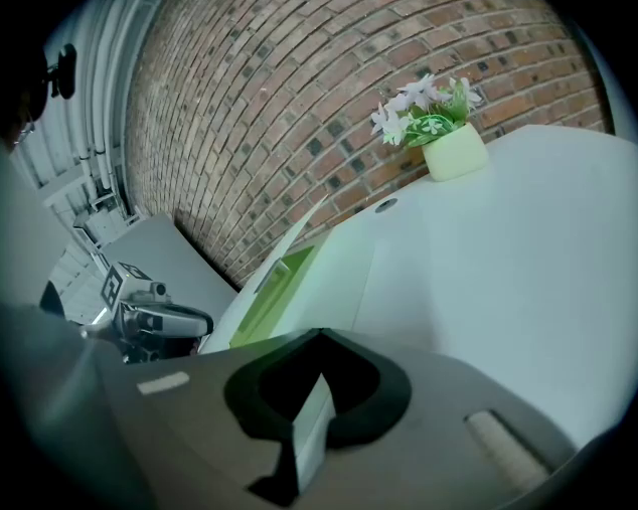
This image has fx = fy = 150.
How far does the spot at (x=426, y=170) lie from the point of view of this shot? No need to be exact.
319 mm.
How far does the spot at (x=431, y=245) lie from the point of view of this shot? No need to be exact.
151 mm.
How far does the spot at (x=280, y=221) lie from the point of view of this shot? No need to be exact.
576 mm.
